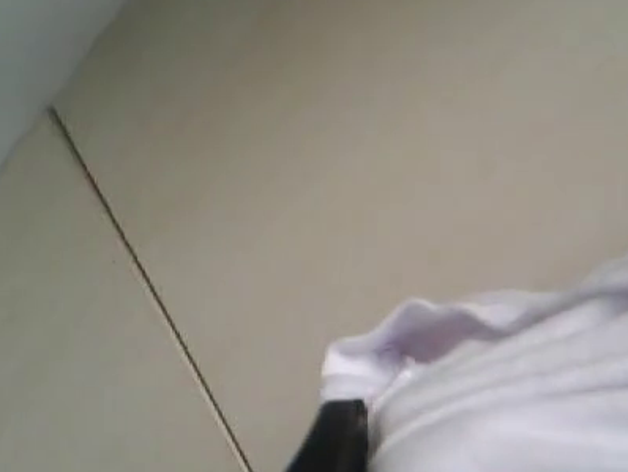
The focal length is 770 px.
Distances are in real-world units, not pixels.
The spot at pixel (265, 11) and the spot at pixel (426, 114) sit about 15 cm from each other.
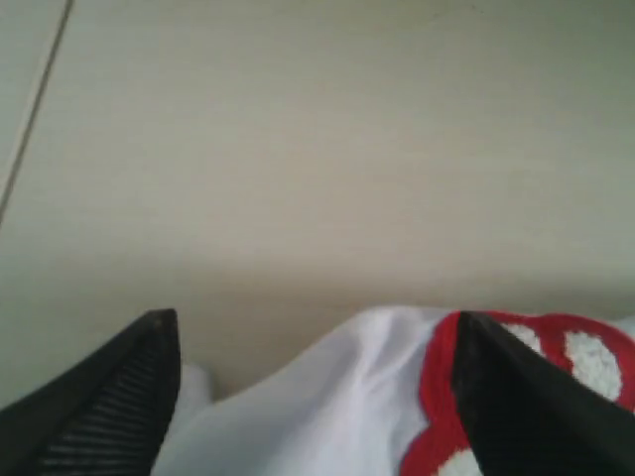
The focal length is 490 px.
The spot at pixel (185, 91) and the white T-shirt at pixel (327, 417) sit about 16 cm from each other.
